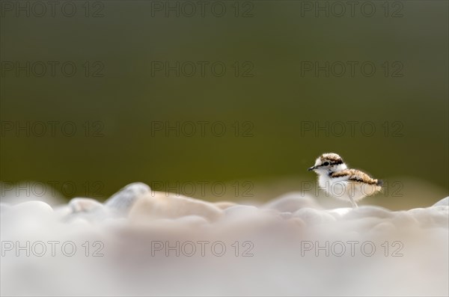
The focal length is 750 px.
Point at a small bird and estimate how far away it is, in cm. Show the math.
Position in the image: (343, 179)
Edges: (314, 164), (375, 193)
Size in the image = √((375 − 314)² + (193 − 164)²) = 68 px
Actual size ≈ 6.0 cm
Distance = focal length × actual size / size in the image = 750 × 6.0 / 68 = 66.2 cm
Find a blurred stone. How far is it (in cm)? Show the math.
Position in the image: (172, 207)
Edges: (132, 206), (222, 211)
Size in the image = √((222 − 132)² + (211 − 206)²) = 90 px
Actual size ≈ 6.5 cm
Distance = focal length × actual size / size in the image = 750 × 6.5 / 90 = 54.2 cm
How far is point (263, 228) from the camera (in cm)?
44.5
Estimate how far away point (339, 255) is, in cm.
42.2
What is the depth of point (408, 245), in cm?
42.5
